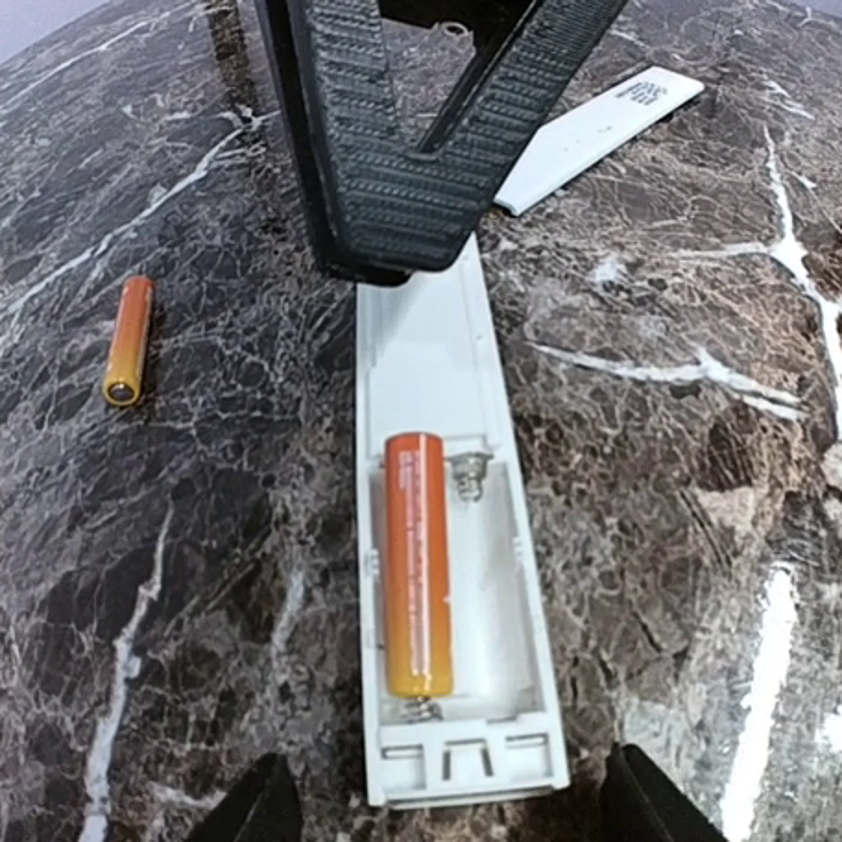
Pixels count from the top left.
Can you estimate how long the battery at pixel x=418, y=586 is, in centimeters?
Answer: 4.3 cm
